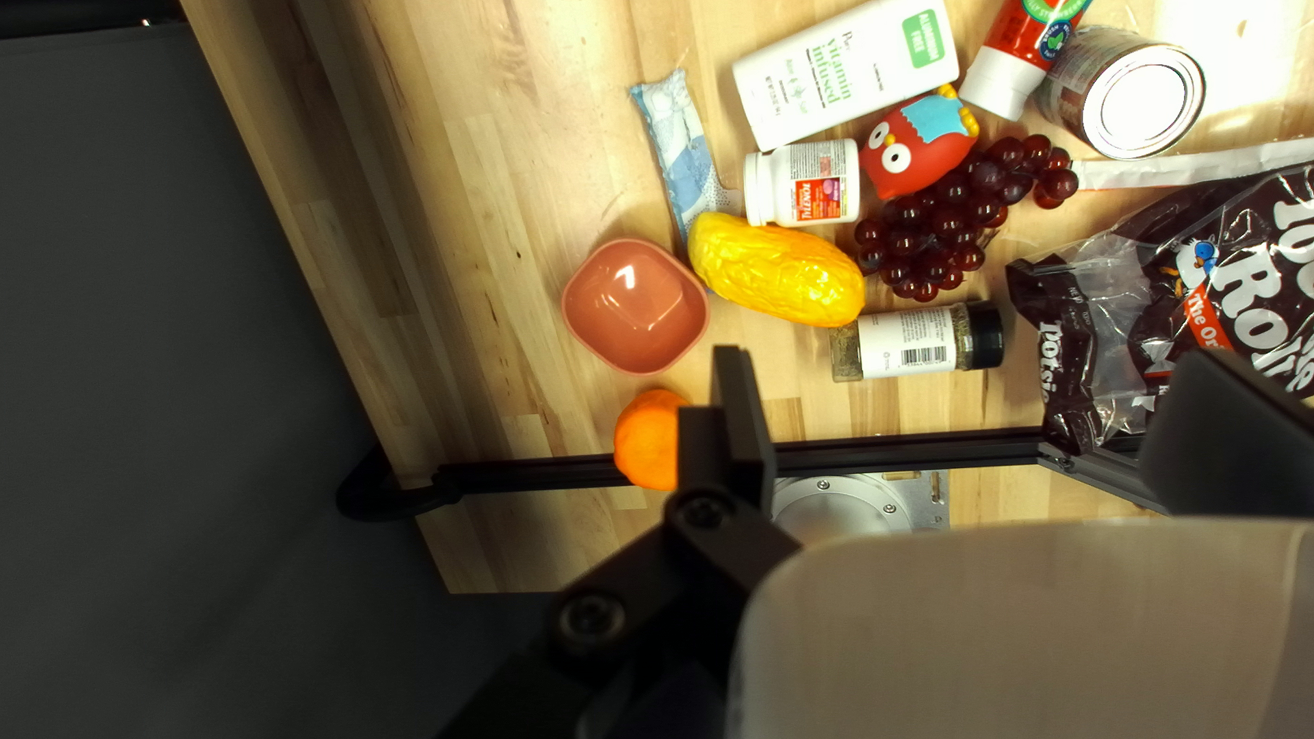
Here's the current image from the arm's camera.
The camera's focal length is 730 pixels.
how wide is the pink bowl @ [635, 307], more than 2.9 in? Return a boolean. true
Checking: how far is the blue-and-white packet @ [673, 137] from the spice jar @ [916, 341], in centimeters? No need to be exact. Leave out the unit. 20
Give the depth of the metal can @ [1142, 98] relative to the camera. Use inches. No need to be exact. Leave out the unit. 13
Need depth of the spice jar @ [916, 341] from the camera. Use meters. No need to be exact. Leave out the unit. 0.46
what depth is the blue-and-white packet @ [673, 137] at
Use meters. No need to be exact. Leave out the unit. 0.45
